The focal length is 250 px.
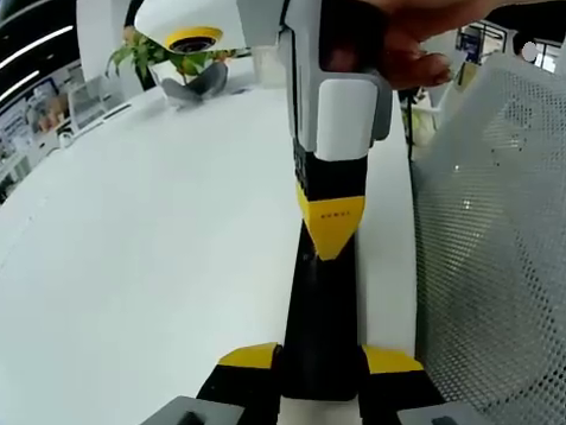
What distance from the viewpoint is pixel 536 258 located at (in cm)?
7.8

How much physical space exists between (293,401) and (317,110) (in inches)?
5.15

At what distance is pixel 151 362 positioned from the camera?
0.12 meters

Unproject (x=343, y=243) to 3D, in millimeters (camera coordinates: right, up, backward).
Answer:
(30, -16, -122)

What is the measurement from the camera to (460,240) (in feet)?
0.48

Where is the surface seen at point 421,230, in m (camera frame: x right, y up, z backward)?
(0.118, -0.016, -0.191)

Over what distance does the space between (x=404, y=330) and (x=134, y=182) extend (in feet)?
1.10

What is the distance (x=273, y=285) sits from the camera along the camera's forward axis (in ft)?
0.52

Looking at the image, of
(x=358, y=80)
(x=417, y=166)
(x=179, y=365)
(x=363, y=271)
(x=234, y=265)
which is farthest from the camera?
(x=417, y=166)

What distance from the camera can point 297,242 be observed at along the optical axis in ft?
0.60

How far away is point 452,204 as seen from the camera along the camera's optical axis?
16.6 cm

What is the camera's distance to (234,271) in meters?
0.17

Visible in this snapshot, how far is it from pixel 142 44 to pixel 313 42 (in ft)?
2.17

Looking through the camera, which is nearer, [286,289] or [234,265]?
[286,289]

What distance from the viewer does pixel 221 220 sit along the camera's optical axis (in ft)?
0.70

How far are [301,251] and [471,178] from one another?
0.14 m

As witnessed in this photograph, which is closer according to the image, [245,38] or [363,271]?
[245,38]

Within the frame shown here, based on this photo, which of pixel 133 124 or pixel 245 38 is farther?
pixel 133 124

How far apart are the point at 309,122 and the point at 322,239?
0.06m

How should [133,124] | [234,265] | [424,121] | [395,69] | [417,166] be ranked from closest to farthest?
[395,69] < [234,265] < [417,166] < [133,124] < [424,121]

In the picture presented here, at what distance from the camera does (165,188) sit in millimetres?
267

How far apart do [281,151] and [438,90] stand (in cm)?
108.1

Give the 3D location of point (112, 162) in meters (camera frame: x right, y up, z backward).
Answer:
(-0.309, 0.090, -0.366)
